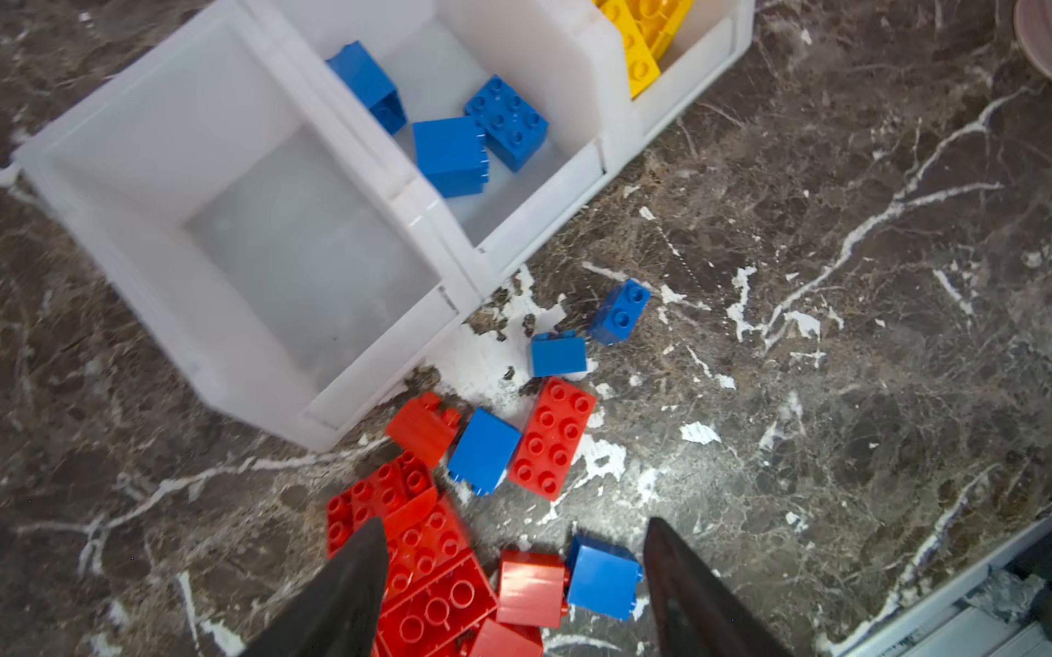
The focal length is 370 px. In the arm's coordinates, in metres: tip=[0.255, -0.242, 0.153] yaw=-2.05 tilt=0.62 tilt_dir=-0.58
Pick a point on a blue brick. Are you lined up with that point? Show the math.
Blue brick: at (491, 439)
Where the gripper would land, going straight down: (499, 450)
Error right in the image ≈ -0.005 m
Error up in the image ≈ 0.007 m
Image right, in the arm's axes = (cos(yaw), sin(yaw)) = (cos(-2.05), sin(-2.05)) = (-0.461, -0.887)
Image up, in the arm's axes = (-sin(yaw), cos(yaw)) = (0.887, -0.461)
Move = error right × image right + error up × image up = -0.005 × (-0.461, -0.887) + 0.007 × (0.887, -0.461) = (0.009, 0.001) m
Target = tip + move = (0.255, -0.242) + (0.009, 0.001) = (0.264, -0.241) m
Distance to move = √(0.009² + 0.001²) = 0.009 m
Lined up (within 0.02 m)? 0.009 < 0.02, so yes
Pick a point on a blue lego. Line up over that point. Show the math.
Blue lego: at (516, 128)
Where the gripper would land, going straight down: (499, 450)
Error right in the image ≈ 0.010 m
Error up in the image ≈ 0.189 m
Image right, in the arm's axes = (cos(yaw), sin(yaw)) = (cos(-2.05), sin(-2.05)) = (-0.461, -0.887)
Image up, in the arm's axes = (-sin(yaw), cos(yaw)) = (0.887, -0.461)
Move = error right × image right + error up × image up = 0.010 × (-0.461, -0.887) + 0.189 × (0.887, -0.461) = (0.163, -0.096) m
Target = tip + move = (0.255, -0.242) + (0.163, -0.096) = (0.418, -0.338) m
Distance to move = √(0.163² + (-0.096)²) = 0.189 m
Lined up before the move (within 0.02 m)? 0.189 ≥ 0.02, so no
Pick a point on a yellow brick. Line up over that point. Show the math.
Yellow brick: at (644, 71)
Where the gripper would land, going straight down: (499, 450)
Error right in the image ≈ 0.083 m
Error up in the image ≈ 0.207 m
Image right, in the arm's axes = (cos(yaw), sin(yaw)) = (cos(-2.05), sin(-2.05)) = (-0.461, -0.887)
Image up, in the arm's axes = (-sin(yaw), cos(yaw)) = (0.887, -0.461)
Move = error right × image right + error up × image up = 0.083 × (-0.461, -0.887) + 0.207 × (0.887, -0.461) = (0.145, -0.169) m
Target = tip + move = (0.255, -0.242) + (0.145, -0.169) = (0.400, -0.411) m
Distance to move = √(0.145² + (-0.169)²) = 0.223 m
Lined up before the move (within 0.02 m)? 0.223 ≥ 0.02, so no
